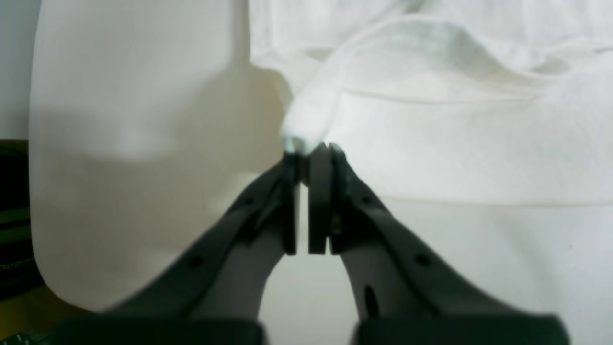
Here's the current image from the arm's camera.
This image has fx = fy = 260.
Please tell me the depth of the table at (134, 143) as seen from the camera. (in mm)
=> 231 millimeters
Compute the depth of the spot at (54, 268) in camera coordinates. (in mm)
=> 262 millimeters
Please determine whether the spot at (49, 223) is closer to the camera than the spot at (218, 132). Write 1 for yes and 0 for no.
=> 0
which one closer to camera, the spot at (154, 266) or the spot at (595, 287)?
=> the spot at (595, 287)
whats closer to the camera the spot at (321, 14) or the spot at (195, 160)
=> the spot at (321, 14)
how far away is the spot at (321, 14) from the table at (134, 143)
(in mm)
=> 192 millimeters
